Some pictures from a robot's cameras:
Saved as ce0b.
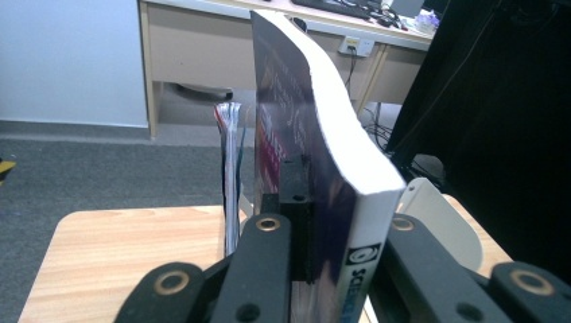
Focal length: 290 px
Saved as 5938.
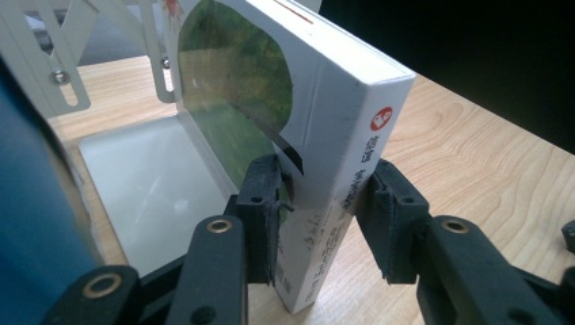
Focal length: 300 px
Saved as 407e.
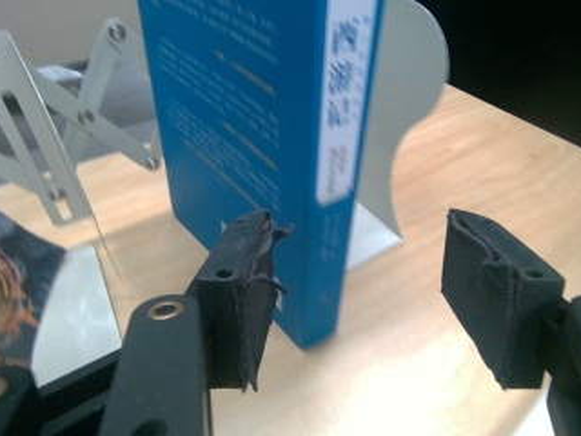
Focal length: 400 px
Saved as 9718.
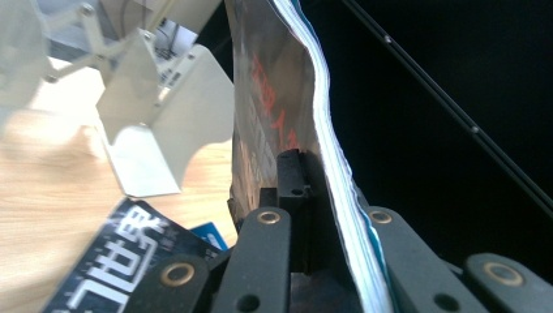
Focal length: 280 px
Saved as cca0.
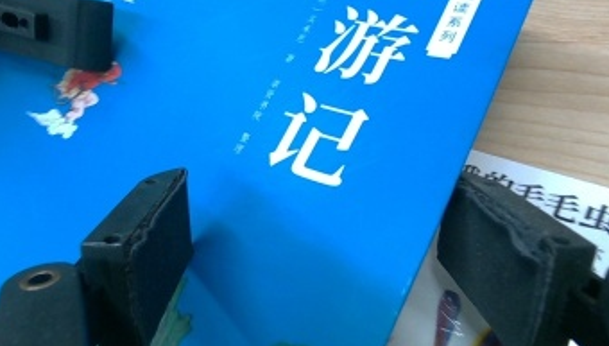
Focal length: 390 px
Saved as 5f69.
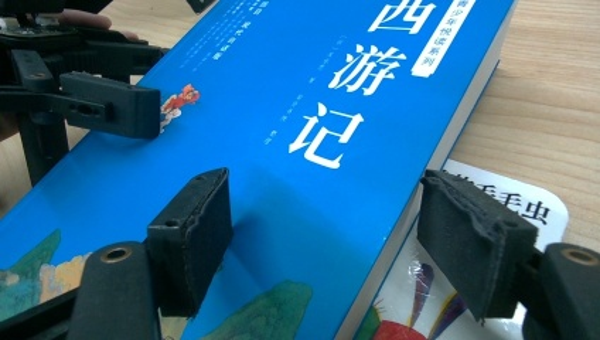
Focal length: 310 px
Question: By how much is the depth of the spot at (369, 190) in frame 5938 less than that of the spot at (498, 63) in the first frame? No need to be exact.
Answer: 120 centimetres.

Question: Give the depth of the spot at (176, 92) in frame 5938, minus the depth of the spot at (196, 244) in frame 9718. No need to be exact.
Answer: -10 centimetres.

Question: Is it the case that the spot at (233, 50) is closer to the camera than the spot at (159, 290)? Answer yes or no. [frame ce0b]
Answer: No.

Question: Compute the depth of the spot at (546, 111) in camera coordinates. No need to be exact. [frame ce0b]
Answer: 113 centimetres.

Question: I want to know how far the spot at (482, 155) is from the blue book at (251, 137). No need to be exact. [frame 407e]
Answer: 32 centimetres.

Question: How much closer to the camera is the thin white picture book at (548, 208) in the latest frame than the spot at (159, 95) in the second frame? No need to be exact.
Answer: 13 centimetres.

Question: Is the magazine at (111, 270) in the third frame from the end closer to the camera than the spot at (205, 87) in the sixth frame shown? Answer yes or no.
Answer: No.

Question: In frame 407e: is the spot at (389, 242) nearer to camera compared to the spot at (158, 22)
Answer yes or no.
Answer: No.

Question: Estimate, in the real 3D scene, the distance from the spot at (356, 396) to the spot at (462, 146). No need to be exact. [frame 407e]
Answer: 32 centimetres.

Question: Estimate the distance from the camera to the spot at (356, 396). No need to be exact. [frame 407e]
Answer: 23 centimetres.

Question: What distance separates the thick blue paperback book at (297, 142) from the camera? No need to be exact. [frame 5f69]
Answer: 11 centimetres.

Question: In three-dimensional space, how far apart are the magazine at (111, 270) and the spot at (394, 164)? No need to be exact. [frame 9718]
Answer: 116 centimetres.

